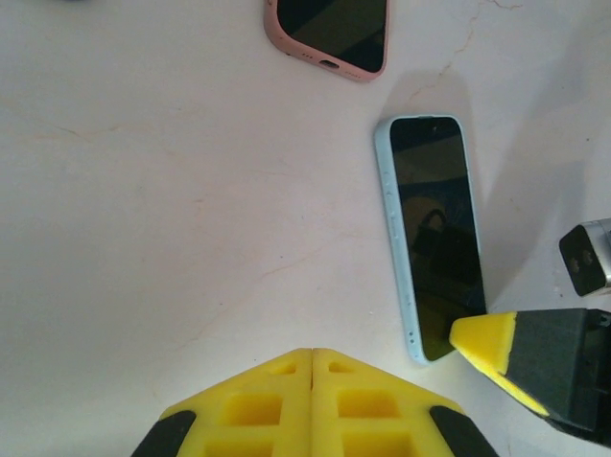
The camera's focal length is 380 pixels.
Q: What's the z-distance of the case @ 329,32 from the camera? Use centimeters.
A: 19.3 cm
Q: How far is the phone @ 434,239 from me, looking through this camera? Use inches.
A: 9.1 in
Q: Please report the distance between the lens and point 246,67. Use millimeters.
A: 176 mm
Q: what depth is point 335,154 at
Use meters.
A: 0.203 m
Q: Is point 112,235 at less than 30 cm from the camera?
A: yes
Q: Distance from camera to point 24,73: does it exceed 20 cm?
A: no
